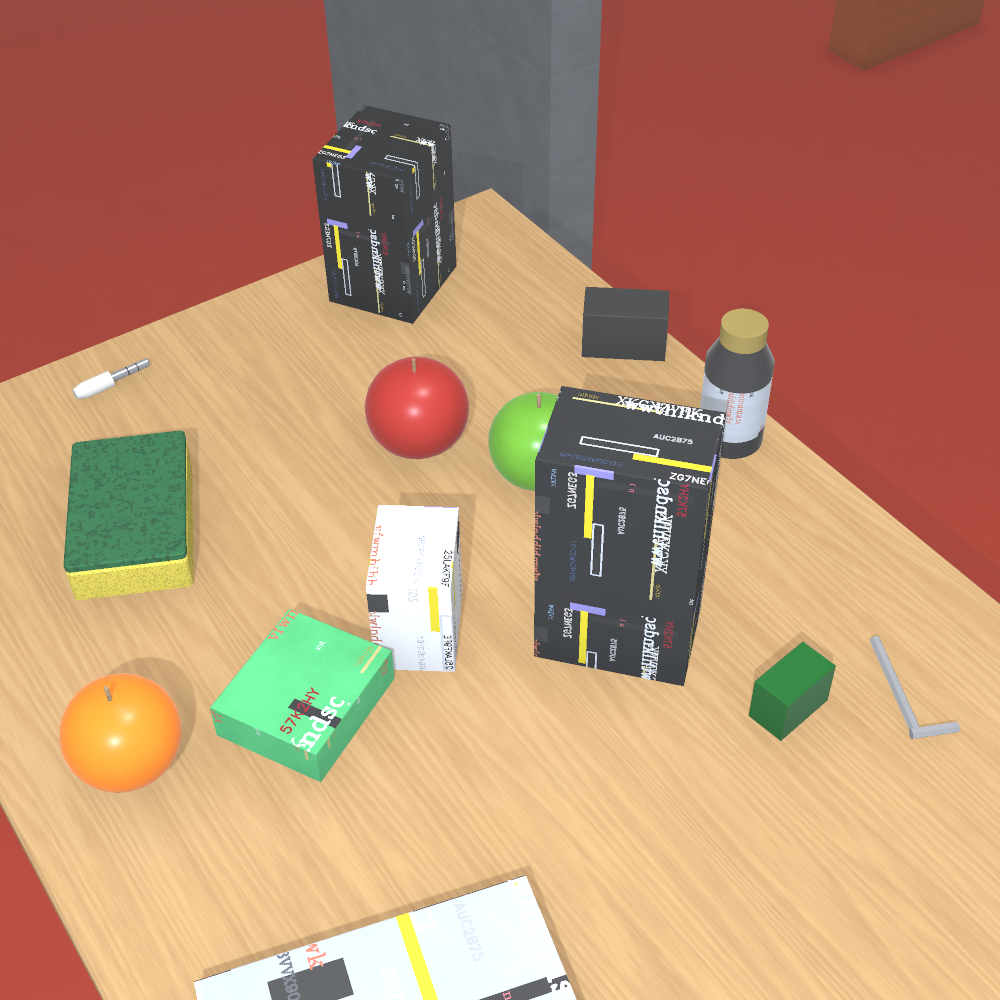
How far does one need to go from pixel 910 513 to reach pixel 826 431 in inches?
8.17

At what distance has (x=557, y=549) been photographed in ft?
2.634

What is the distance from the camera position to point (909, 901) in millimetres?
760

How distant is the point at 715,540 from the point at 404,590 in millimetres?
228

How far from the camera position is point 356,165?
1020 millimetres

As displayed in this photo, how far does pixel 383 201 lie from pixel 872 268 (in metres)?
1.797

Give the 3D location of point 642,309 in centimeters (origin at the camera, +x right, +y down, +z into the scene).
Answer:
(10.1, -13.5, 104.3)

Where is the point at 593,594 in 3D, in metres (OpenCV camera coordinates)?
(0.052, 0.053, 0.821)

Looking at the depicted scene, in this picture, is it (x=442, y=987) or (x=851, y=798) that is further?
(x=851, y=798)

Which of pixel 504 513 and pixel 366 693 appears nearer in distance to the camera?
pixel 366 693

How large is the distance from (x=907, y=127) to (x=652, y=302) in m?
2.144

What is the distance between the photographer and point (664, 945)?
744 millimetres

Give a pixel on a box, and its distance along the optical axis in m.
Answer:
[387, 212], 1.033 m

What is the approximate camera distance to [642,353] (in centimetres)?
106.0

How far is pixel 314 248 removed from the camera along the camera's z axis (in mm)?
2710

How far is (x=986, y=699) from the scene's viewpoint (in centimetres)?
84.9

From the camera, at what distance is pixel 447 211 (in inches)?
43.21

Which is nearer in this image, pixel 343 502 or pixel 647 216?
pixel 343 502
